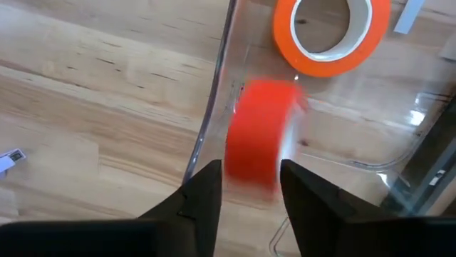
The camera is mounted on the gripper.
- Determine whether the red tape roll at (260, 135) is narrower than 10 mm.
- No.
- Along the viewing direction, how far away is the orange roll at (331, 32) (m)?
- Approximately 0.153 m.
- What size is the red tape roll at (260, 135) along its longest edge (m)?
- It measures roughly 0.055 m.
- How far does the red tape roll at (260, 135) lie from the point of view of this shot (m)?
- 0.101 m from the camera.
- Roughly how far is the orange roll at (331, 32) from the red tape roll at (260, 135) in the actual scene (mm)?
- That's roughly 101 mm.
